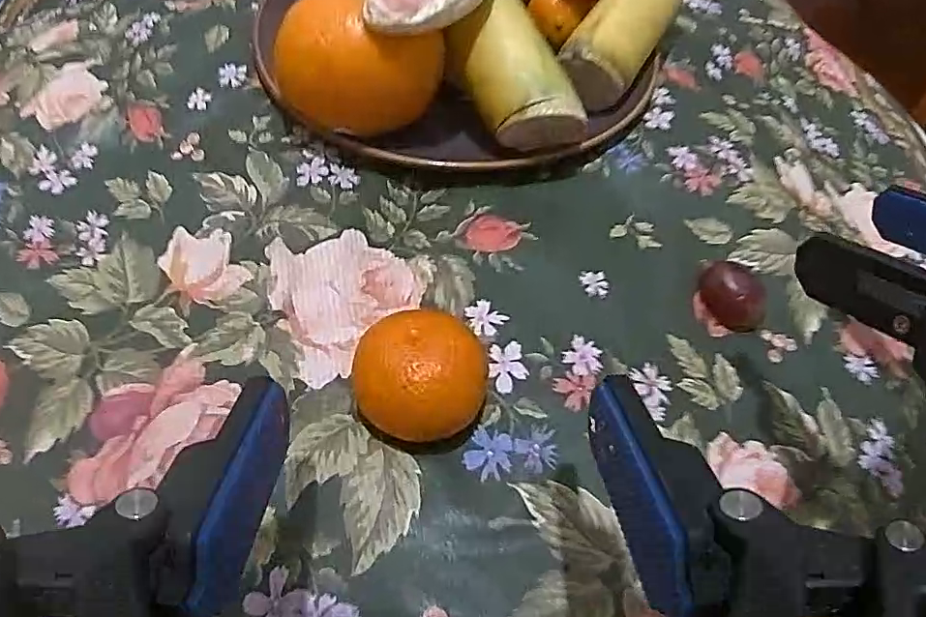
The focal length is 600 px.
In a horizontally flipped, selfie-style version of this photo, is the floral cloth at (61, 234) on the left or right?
Right.
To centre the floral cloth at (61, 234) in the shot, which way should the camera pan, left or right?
Left.
